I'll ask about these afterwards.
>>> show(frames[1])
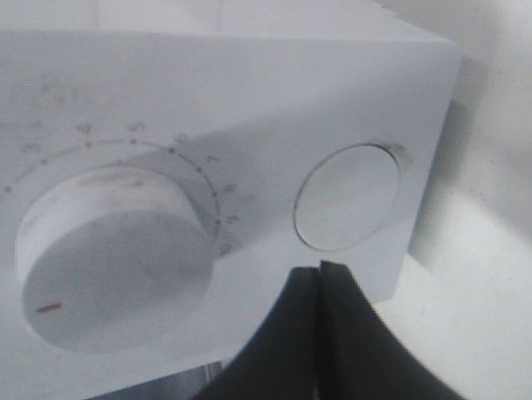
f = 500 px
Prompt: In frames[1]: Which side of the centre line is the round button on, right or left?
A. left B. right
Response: B.

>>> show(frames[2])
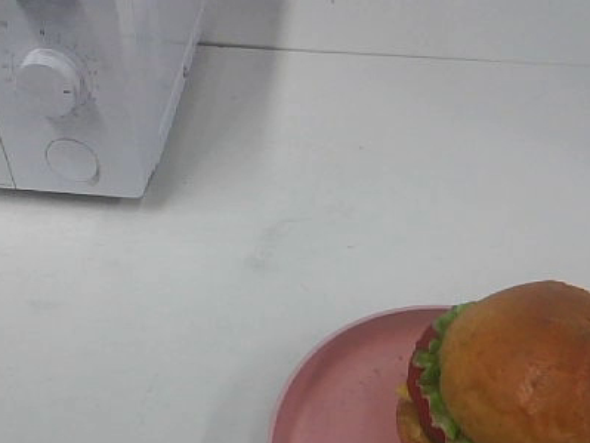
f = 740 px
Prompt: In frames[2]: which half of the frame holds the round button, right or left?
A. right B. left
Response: B.

